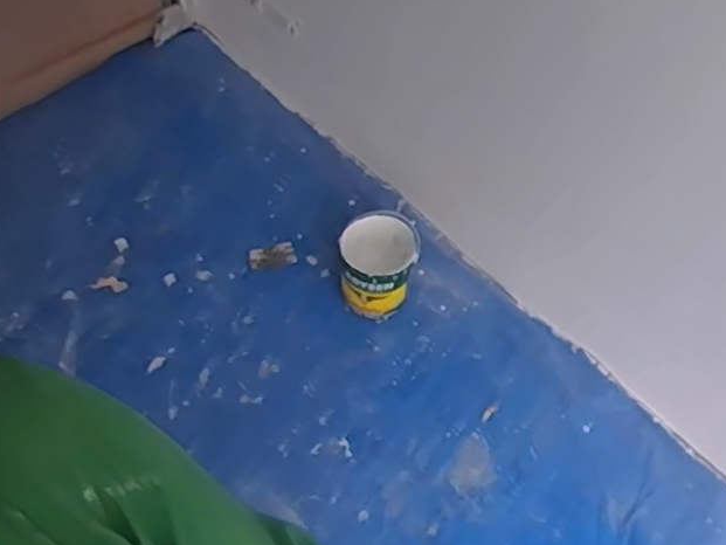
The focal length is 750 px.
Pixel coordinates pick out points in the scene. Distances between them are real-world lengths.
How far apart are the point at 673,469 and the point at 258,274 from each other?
102.3cm

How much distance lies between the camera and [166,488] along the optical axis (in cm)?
28.0

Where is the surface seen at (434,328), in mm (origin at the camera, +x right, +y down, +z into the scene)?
(168, 131, 1757)

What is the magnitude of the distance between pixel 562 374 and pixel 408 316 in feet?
1.24

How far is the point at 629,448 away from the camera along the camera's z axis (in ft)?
5.21

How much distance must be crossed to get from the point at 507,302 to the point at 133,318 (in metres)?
0.88

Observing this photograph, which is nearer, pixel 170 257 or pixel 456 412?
pixel 456 412

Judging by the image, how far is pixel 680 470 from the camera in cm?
157.1

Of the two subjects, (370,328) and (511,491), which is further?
(370,328)

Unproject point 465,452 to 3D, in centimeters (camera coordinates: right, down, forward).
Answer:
(21.9, 38.3, 159.2)

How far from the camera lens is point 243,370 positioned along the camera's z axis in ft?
5.59

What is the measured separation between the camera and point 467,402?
1645 millimetres

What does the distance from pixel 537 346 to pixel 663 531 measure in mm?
455

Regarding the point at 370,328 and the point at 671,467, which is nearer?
the point at 671,467

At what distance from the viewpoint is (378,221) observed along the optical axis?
1685 millimetres

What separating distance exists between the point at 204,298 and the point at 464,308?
2.042 ft

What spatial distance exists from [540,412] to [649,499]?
0.28m

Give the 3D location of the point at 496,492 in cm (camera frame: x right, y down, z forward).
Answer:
(27.7, 45.8, 155.1)

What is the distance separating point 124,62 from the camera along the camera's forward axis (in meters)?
2.11

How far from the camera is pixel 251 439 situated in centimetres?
158.8

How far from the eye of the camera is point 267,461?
1.57 meters
